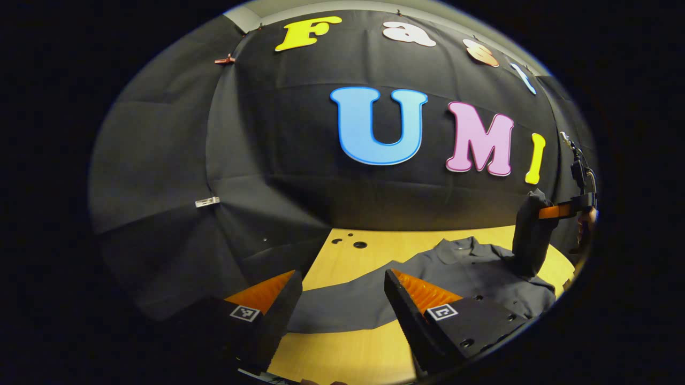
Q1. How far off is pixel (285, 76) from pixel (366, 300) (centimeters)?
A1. 86

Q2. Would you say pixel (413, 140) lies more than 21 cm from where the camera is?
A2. Yes.

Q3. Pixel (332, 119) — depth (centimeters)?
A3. 52

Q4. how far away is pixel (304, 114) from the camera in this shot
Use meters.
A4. 0.52

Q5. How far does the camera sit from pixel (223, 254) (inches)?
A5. 19

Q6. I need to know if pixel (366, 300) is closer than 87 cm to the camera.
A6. Yes.

